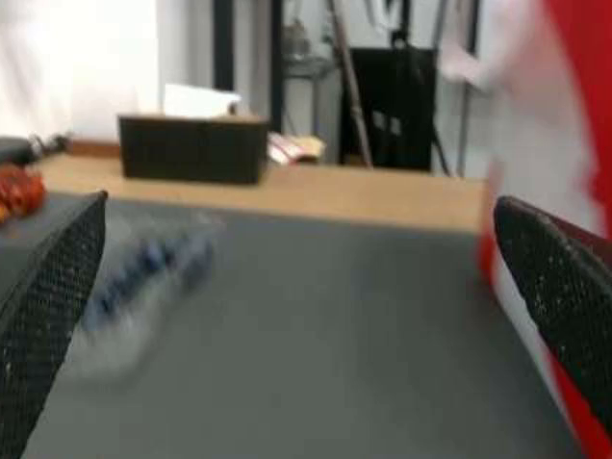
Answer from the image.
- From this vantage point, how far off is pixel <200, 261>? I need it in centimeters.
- 46.0cm
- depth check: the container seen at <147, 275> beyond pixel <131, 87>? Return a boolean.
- False
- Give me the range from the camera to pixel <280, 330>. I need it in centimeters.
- 38.2cm
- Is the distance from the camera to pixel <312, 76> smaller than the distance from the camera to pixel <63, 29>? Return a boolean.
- False
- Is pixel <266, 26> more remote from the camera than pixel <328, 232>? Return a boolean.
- True
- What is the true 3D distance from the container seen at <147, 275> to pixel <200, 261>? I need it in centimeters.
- 5.3cm
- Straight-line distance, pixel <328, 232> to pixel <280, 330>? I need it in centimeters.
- 20.3cm
